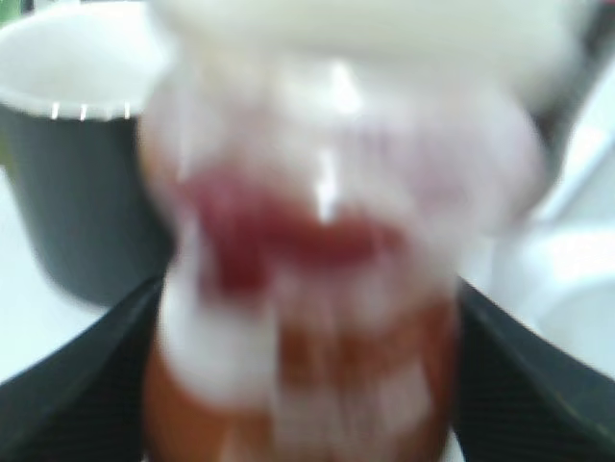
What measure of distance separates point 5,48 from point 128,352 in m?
0.11

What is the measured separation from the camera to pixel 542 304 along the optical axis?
185 mm

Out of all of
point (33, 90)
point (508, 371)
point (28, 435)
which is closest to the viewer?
point (28, 435)

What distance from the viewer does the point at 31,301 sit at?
0.587 feet

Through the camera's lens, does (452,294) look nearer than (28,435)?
No

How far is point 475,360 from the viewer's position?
9.6 cm

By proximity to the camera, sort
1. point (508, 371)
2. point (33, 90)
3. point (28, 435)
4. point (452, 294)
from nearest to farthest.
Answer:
1. point (28, 435)
2. point (508, 371)
3. point (452, 294)
4. point (33, 90)

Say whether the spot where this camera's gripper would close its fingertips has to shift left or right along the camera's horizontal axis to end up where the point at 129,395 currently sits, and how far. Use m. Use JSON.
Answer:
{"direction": "left", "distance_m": 0.033}

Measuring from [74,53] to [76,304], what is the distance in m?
0.09

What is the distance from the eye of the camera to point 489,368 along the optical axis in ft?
0.29

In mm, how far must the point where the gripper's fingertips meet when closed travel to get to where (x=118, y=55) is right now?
119

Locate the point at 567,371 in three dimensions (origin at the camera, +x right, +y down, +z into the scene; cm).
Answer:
(4.2, 2.6, 7.7)

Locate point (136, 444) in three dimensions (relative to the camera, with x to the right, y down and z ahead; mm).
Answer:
(-34, 45, 93)

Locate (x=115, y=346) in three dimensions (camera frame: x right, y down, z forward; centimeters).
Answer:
(-3.5, 2.4, 8.6)

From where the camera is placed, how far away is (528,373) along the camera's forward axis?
77 mm

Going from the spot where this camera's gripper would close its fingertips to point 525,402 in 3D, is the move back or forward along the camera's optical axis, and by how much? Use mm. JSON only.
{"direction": "back", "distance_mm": 45}

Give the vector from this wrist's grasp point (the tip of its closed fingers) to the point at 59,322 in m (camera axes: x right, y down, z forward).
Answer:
(-0.089, 0.014, 0.051)

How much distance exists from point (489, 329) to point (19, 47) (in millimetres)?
154

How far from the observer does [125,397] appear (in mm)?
90

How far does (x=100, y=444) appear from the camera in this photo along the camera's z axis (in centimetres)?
7.9

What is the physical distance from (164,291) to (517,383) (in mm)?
75

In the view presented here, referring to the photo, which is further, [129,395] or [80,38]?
[80,38]

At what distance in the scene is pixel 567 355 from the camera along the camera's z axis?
84 millimetres

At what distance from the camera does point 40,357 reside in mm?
161

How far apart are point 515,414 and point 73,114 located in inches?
4.54

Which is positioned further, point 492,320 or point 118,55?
point 118,55

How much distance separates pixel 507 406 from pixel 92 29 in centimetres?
16.8
